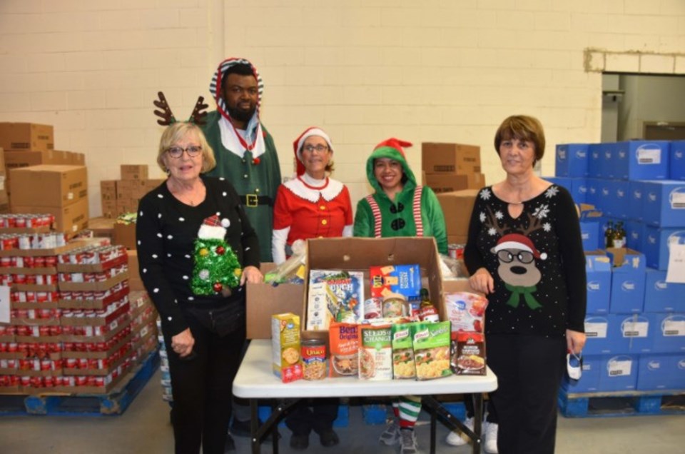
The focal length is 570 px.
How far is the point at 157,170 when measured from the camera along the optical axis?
5383 mm

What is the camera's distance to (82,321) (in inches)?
131

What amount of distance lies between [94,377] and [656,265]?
3342mm

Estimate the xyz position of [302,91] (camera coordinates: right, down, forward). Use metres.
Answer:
(-0.37, -1.24, 5.25)

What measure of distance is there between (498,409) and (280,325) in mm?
969

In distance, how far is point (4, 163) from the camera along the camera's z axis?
4613 millimetres

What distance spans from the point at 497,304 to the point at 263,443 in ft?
5.46

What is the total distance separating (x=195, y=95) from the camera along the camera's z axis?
5215 mm

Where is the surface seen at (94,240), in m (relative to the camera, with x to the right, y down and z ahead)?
(-1.66, 0.09, 3.82)

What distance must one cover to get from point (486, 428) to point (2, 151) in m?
3.99

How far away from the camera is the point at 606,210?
3.75 meters

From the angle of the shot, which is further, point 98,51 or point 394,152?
point 98,51

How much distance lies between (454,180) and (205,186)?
9.60 ft

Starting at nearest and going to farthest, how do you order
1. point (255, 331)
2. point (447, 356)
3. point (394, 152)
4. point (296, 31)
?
point (447, 356) → point (255, 331) → point (394, 152) → point (296, 31)

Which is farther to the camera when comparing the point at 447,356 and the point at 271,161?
the point at 271,161

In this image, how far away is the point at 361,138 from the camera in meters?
5.29

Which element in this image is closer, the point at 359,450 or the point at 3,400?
the point at 359,450

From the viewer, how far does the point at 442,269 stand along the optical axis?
2.23 meters

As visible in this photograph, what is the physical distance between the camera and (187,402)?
216cm

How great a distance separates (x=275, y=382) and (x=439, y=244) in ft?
4.29

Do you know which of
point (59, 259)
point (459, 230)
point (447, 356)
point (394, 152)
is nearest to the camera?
point (447, 356)

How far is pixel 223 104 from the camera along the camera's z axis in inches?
115

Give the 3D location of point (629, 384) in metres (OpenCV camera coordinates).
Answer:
(1.69, 0.93, 3.36)
